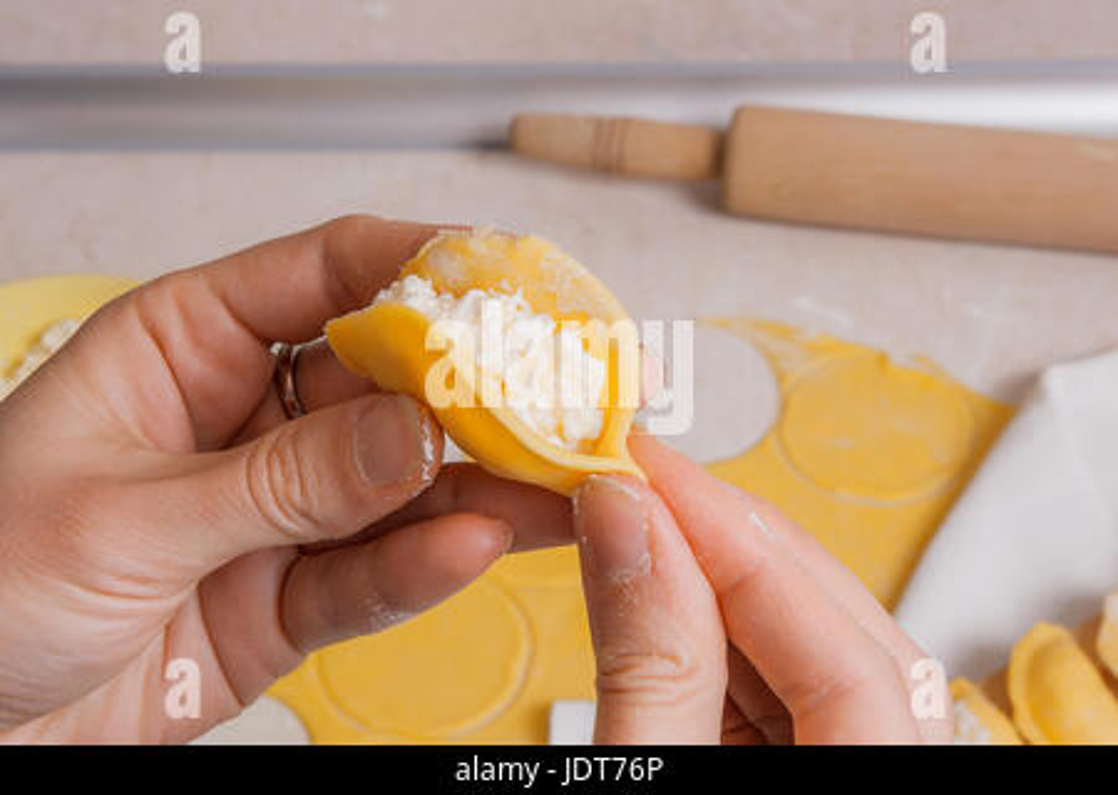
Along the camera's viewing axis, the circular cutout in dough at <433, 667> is 58 cm out.
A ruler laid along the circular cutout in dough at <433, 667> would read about 7 cm.
